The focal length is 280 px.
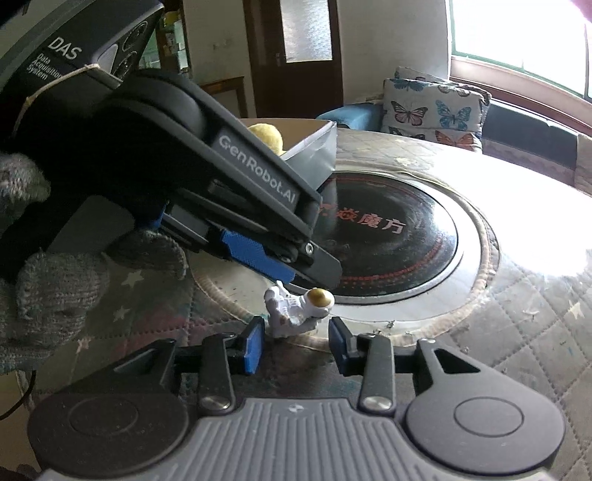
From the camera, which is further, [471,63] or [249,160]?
[471,63]

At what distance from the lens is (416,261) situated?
0.721ft

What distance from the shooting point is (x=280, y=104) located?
2.231 meters

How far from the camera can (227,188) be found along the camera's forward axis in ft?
0.284

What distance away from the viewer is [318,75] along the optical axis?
1894 mm

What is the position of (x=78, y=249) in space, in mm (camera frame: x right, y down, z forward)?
(-86, -3, 84)

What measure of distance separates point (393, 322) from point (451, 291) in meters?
0.061

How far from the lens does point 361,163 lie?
1.264ft

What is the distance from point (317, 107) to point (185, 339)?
2.308 meters

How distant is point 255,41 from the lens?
178.9cm

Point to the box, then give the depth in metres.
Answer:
[315, 155], 0.287 metres

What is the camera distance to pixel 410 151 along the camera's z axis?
0.420m

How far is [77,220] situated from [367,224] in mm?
244

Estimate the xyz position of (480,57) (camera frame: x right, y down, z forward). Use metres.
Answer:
(1.536, -1.643, 1.431)

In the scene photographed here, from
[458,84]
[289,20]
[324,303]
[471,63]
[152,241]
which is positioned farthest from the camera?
[289,20]

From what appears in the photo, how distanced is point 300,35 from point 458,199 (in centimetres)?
247.1

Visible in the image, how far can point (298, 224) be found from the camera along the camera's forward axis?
0.094 meters
